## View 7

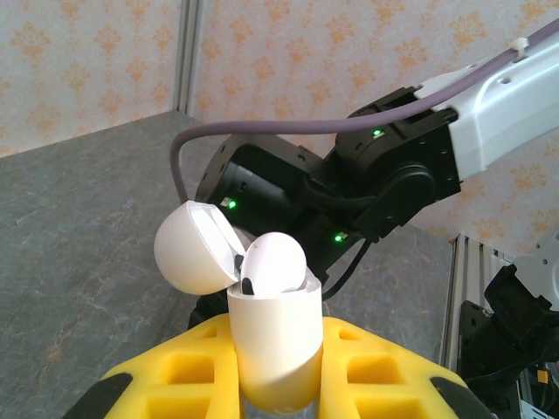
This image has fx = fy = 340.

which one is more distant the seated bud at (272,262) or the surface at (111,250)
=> Farther: the surface at (111,250)
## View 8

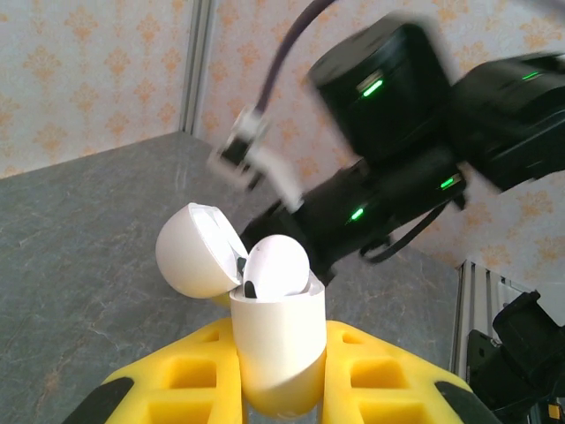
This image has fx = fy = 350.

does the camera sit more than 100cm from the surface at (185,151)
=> no
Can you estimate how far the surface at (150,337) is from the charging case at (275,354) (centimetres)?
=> Straight line: 36.5cm.
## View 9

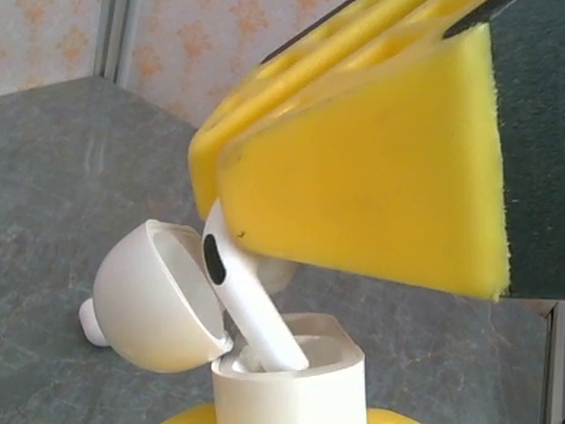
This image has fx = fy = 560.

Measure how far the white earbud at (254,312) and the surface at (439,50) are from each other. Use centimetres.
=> 4.0cm
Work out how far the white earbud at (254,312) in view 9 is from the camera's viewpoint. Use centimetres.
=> I'd estimate 7.3cm.
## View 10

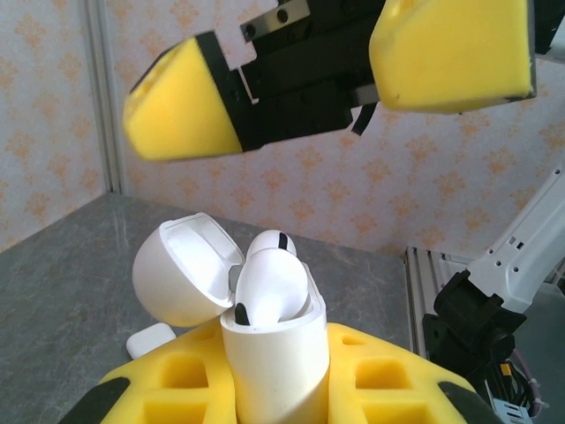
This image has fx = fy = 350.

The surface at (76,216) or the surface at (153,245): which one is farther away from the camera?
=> It would be the surface at (76,216).
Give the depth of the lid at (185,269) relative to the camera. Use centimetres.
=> I'd estimate 6.0cm.
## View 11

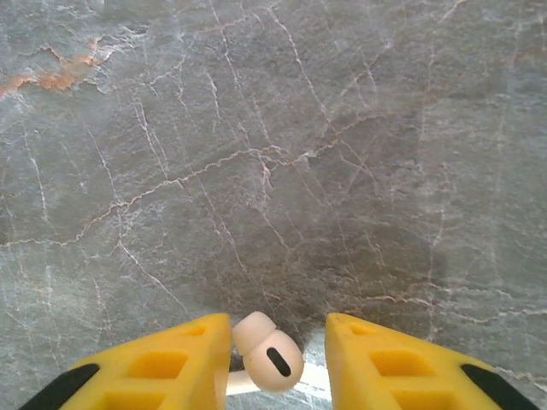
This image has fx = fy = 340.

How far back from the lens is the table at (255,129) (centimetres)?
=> Around 9.3cm.
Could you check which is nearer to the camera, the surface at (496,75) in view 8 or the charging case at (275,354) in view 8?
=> The charging case at (275,354) in view 8 is nearer.
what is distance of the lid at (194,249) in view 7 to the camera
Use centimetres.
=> The camera is 6.9cm from the lid at (194,249) in view 7.
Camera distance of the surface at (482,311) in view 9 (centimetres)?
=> About 63.4cm.
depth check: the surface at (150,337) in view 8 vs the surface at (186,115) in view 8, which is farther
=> The surface at (186,115) in view 8 is further.
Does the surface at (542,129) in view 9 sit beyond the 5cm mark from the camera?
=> yes
